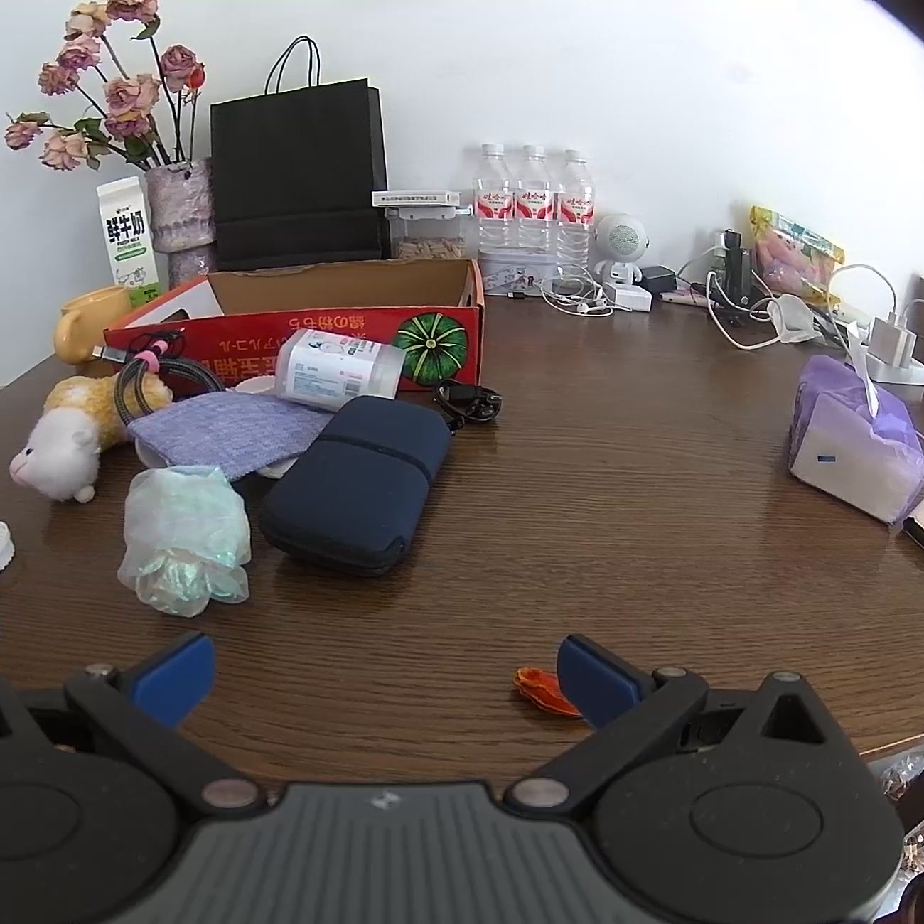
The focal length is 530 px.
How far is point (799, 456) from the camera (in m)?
0.281
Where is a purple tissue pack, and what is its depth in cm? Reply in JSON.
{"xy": [826, 428], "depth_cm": 25.6}
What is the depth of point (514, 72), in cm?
57.5
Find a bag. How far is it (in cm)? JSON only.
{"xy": [298, 158], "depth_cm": 61.9}
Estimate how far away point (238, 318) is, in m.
0.383
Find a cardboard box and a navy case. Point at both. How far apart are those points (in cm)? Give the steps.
Cardboard box: at (234, 322), depth ~ 38.5 cm
Navy case: at (345, 508), depth ~ 24.2 cm
Gap across the image ~ 17.9 cm
Depth gap = 38.5 - 24.2 = 14.3 cm
Total distance = sqrt(gap across the image**2 + depth gap**2) = sqrt(17.9**2 + 14.3**2) = 22.9 cm
